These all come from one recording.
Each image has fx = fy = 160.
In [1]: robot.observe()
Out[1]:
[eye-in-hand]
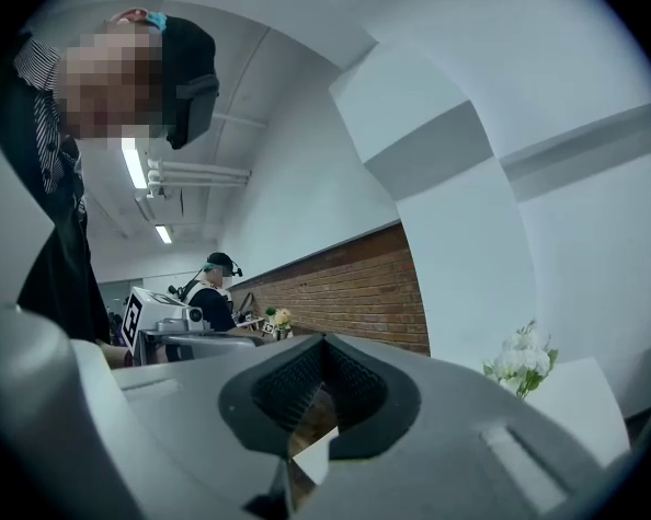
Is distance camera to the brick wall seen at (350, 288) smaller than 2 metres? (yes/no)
yes

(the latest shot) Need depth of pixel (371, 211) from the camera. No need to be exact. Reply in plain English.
Pixel (371, 211) sits about 0.8 metres away.

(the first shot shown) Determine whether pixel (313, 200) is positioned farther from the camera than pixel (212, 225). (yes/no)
no

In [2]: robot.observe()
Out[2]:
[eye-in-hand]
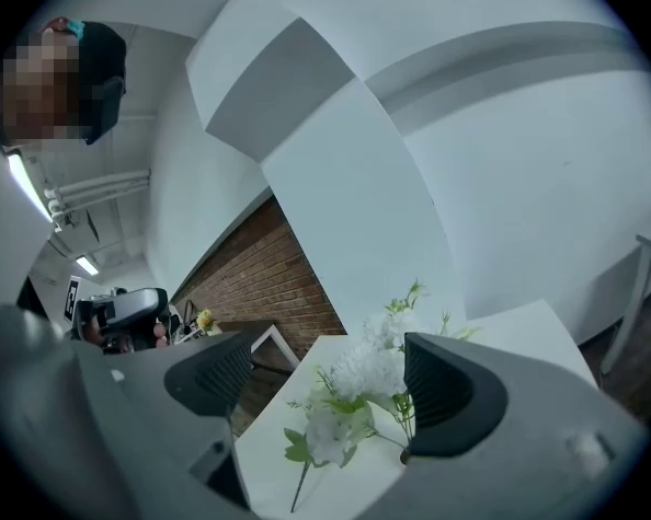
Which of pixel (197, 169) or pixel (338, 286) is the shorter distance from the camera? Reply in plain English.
Closer: pixel (338, 286)

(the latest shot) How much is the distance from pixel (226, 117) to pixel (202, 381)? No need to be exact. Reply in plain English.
The distance is about 0.6 metres.

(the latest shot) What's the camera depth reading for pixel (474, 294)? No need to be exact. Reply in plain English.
Roughly 0.5 metres from the viewpoint.

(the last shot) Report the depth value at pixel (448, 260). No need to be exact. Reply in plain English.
About 0.4 metres from the camera.

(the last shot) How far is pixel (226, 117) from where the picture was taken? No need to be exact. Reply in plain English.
I'd say 0.3 metres.

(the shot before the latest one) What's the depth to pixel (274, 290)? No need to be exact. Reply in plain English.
Pixel (274, 290) sits about 2.1 metres away.

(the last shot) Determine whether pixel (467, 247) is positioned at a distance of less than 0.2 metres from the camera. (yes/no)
no

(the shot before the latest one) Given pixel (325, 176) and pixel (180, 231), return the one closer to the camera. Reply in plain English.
Pixel (325, 176) is closest.

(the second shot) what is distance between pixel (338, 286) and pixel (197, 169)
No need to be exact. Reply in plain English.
Somewhere around 1.1 metres.

